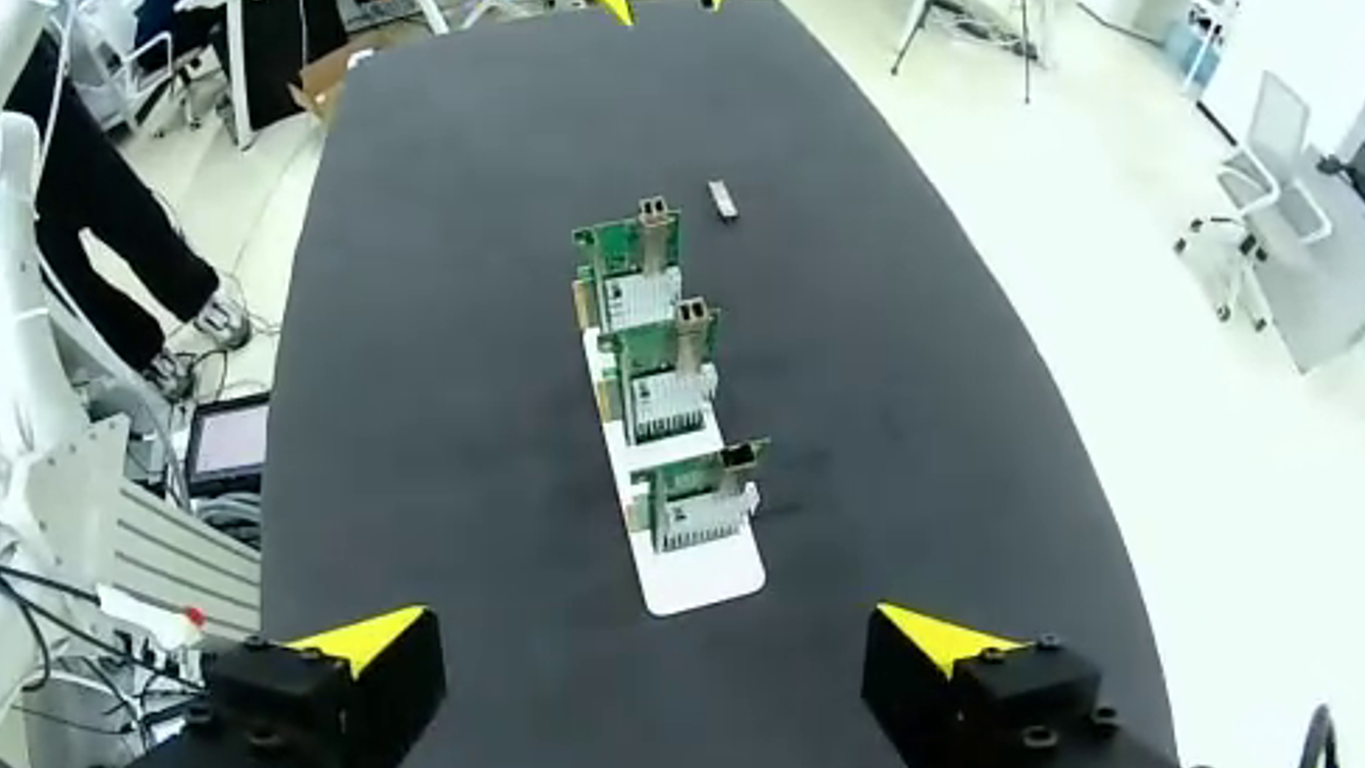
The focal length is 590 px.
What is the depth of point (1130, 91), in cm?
227.0
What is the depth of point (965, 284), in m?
0.499
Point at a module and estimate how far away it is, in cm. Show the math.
Location: (629, 262)
Endpoints: (579, 265), (680, 261)
Span in the image = sqrt((680 - 579)**2 + (265 - 261)**2) = 101 px
Actual span ~ 6.4 cm
Distance = focal length * actual span / span in the image = 590 * 6.4 / 101 = 37.4 cm
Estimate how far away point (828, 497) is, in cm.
40.5
